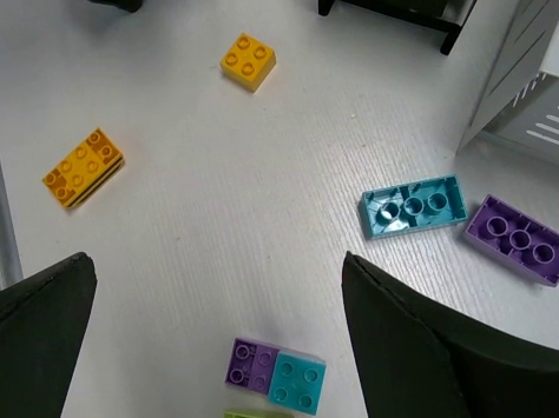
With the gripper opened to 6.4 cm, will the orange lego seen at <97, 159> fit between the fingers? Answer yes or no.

Yes.

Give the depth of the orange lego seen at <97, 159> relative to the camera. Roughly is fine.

37 cm.

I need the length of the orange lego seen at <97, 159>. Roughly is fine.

6 cm.

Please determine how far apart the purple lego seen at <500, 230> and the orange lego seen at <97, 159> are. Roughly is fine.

30 cm.

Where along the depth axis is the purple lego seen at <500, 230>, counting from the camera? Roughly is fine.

31 cm.

